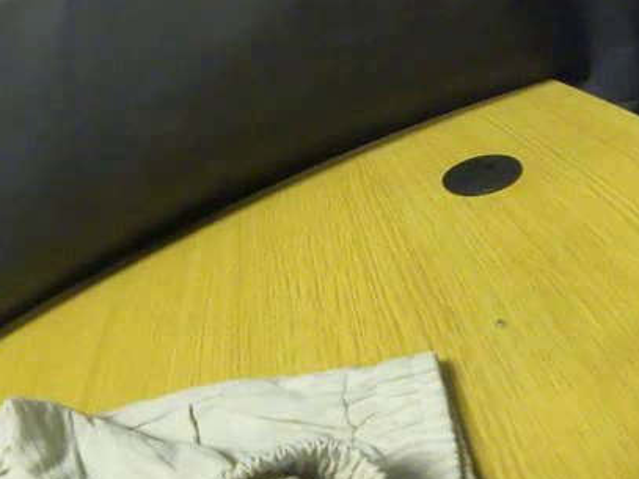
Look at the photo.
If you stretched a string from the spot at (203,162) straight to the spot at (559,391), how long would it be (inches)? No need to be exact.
About 14 in.
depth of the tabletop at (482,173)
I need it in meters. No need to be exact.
About 0.34 m.
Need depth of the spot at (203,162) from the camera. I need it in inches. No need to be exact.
About 17 in.
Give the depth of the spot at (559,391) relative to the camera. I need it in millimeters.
About 178 mm.
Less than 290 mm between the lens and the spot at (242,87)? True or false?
False.
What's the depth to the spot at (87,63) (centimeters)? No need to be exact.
About 37 cm.
